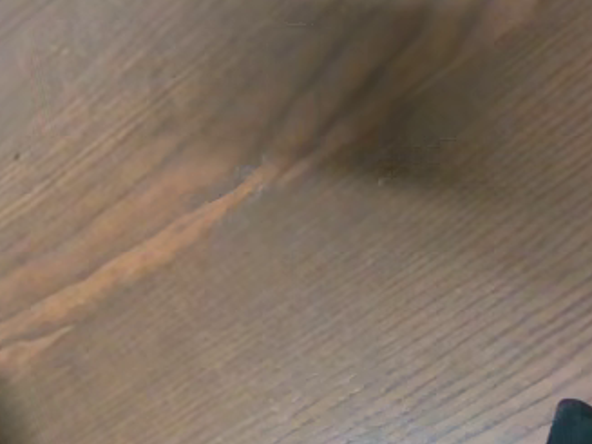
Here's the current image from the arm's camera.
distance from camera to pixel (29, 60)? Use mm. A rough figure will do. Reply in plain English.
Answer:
Pixel (29, 60) sits about 357 mm away.
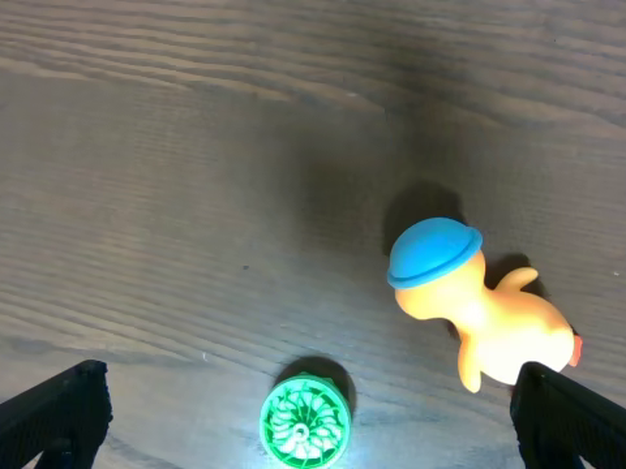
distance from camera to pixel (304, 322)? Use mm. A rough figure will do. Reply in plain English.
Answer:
Pixel (304, 322) sits about 266 mm away.
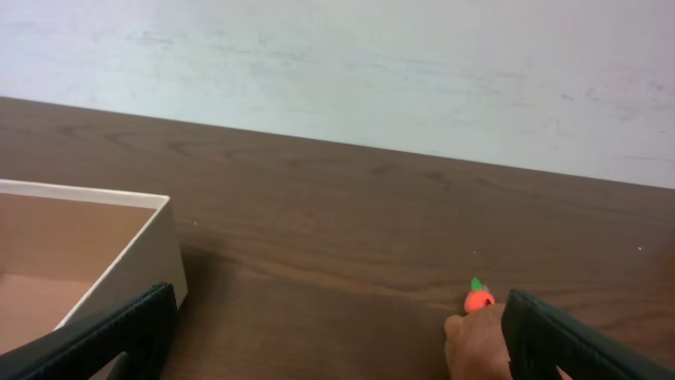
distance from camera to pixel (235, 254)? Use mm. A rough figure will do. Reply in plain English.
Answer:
Pixel (235, 254) sits about 350 mm away.
